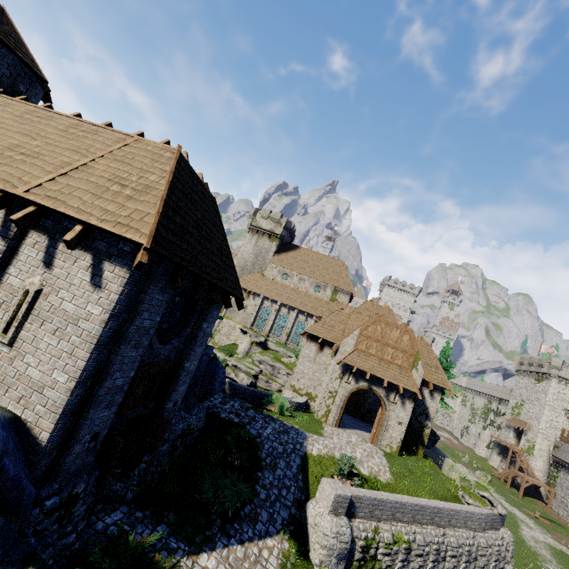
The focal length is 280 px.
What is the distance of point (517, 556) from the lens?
2441 cm

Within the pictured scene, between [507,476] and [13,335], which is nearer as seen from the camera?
[13,335]

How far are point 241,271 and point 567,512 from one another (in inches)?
2371

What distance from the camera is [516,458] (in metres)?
51.7

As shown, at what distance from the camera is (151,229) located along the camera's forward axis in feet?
19.2

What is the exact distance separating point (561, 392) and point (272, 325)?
51854 mm

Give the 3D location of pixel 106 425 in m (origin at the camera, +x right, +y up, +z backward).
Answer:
(-4.34, -3.43, -6.93)

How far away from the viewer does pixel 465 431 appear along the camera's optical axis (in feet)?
245

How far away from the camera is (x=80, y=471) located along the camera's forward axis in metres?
6.64

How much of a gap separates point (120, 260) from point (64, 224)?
1779mm

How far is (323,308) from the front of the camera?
44812 mm

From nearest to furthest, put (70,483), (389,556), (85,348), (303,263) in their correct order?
(85,348), (70,483), (389,556), (303,263)

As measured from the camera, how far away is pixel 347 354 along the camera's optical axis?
22.0 m

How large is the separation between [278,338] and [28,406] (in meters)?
38.9

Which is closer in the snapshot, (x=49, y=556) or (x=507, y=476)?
(x=49, y=556)

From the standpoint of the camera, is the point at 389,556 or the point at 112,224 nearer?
the point at 112,224

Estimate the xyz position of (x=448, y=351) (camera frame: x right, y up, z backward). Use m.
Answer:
(19.35, -7.92, -33.56)

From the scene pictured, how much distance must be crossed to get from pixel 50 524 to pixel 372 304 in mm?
31452

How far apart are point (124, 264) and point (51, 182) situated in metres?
2.85

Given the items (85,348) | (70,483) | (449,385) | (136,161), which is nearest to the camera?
(85,348)

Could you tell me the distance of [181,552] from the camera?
27.3ft

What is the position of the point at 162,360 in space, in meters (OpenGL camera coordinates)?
(-3.86, -2.40, -8.98)

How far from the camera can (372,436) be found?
21531mm
